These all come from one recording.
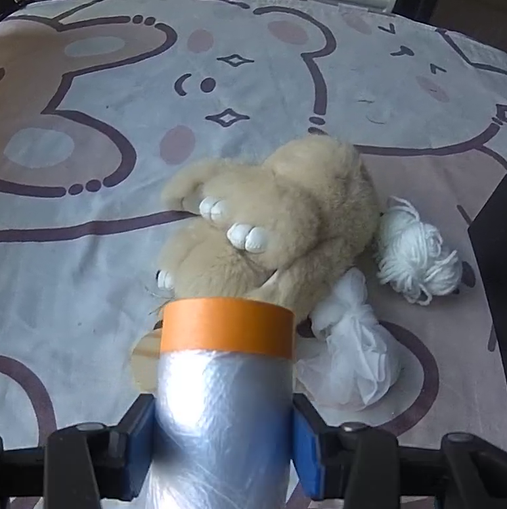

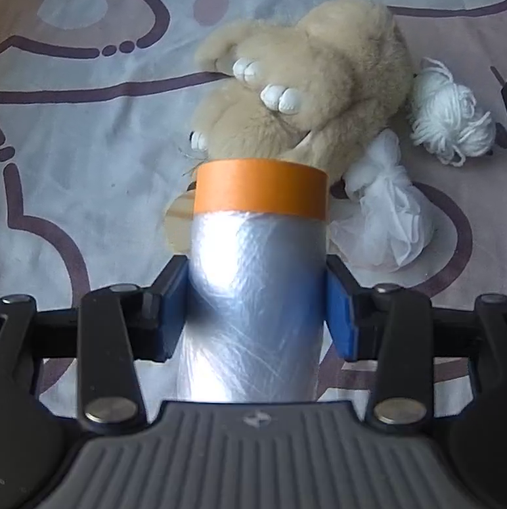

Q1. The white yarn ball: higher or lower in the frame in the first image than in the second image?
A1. Lower

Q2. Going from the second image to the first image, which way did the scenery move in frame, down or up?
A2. Down

